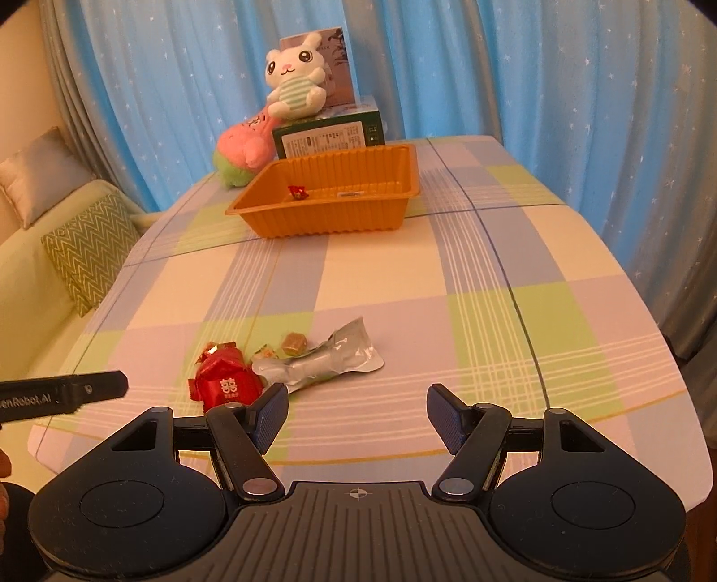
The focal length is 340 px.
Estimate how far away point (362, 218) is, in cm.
43.3
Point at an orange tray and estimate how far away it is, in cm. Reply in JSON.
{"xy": [331, 215], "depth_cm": 43.2}
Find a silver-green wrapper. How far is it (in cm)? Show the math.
Location: (331, 360)
Edge pixels: (268, 384), (371, 342)
Size in pixels = √((371 - 268)² + (384 - 342)²) = 111 px
Actual size ≈ 10.2 cm
Depth = focal length · actual size / size in pixels = 340 · 10.2 / 111 = 31.2 cm
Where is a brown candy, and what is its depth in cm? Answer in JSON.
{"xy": [294, 342], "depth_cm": 32.2}
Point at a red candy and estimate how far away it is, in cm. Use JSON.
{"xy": [297, 192], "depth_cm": 54.9}
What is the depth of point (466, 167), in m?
0.576
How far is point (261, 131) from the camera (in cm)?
63.3
